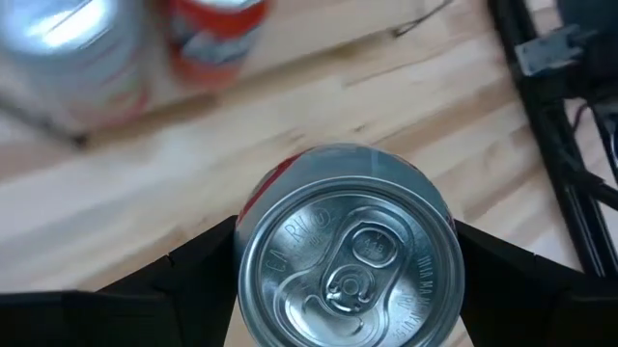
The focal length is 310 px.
Q: In this image, which is closer: point column 248, row 102 or point column 289, row 232?
A: Point column 289, row 232
Q: Could you estimate how far point column 15, row 243 is from the camera in mm? No need to be exact.
A: ~247 millimeters
Q: What's the distance to point column 233, row 55 from the camera position in mm? No need to be exact.
A: ~222 millimeters
Q: Between point column 255, row 320 and point column 271, row 65, what's closest to the camera?
A: Point column 255, row 320
